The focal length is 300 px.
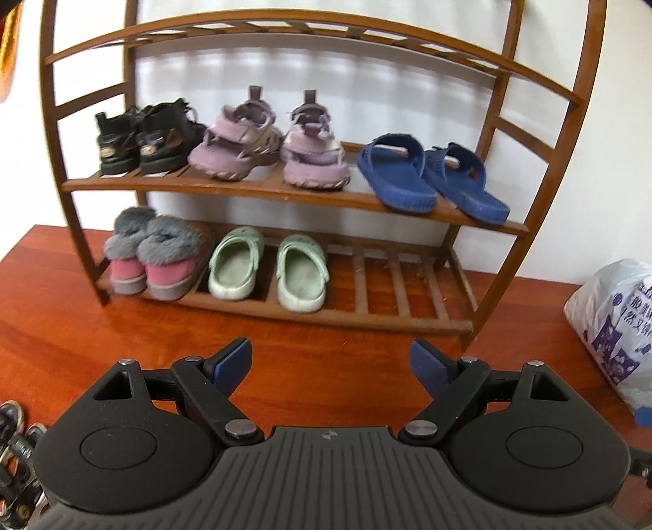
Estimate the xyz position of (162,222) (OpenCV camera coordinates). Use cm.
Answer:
(-26.4, -7.2, 41.9)

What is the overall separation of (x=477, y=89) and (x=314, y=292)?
0.454 metres

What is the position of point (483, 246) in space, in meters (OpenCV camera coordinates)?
(0.348, -0.052, 0.649)

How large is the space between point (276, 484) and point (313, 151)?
31.5 cm

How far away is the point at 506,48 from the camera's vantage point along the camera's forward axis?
1.188 ft

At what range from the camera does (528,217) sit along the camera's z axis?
347 millimetres

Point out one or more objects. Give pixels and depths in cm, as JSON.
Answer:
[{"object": "white wall", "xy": [326, 77], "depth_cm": 43.9}, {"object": "shoe rack", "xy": [285, 191], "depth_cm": 32.6}]

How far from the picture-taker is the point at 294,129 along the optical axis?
30.1cm

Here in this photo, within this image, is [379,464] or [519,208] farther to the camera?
[519,208]

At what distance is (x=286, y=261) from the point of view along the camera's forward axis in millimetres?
479

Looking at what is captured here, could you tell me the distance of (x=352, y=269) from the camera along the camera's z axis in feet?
2.102

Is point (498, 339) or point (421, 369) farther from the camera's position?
point (498, 339)

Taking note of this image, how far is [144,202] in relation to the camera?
1.875 ft

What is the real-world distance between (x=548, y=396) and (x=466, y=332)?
1.439ft

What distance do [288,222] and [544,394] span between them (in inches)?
23.11

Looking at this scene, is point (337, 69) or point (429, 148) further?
point (429, 148)

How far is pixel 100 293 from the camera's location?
443 mm

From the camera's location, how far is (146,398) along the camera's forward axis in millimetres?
67
